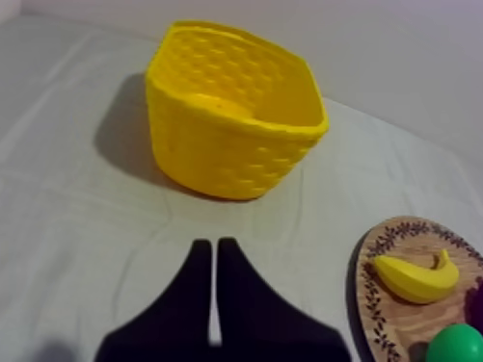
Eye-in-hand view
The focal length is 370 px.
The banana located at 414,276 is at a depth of 34.8 cm.
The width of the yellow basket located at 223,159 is 17.7 cm.
